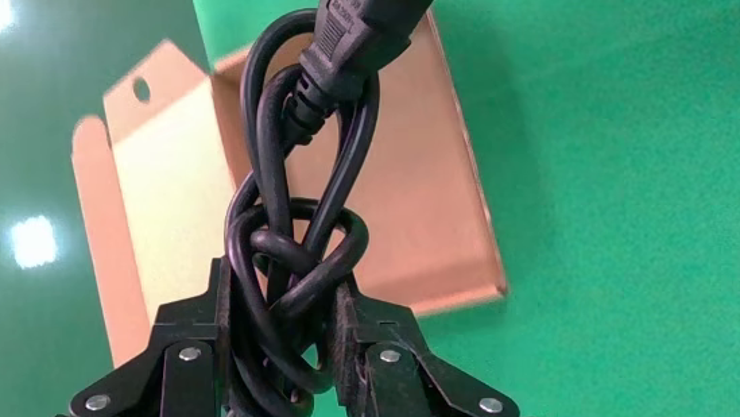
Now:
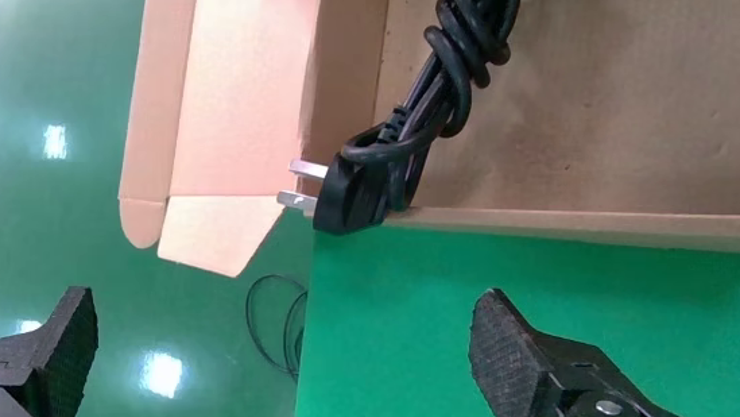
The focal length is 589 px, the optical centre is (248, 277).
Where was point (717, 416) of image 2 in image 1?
[506, 394]
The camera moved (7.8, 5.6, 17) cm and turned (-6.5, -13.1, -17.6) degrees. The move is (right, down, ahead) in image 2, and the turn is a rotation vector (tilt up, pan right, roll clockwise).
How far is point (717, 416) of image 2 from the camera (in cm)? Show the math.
Same point in image 1: (506, 394)
Lens distortion: small
With the camera's turn undone = (506, 394) rotated by (6.5, 13.1, 17.6) degrees = (631, 439)
Disparity in x = 631 − 717 = -86 px
Pixels from centre = 631 − 248 = 383 px
Depth = (focal length × move right − pixels from centre × move ahead) ÷ disparity = (589 × 7.8 − 383 × 17) ÷ (-86) = (4594.2 − 6511) ÷ (-86) = -1916.8 ÷ (-86) = 22.3 cm
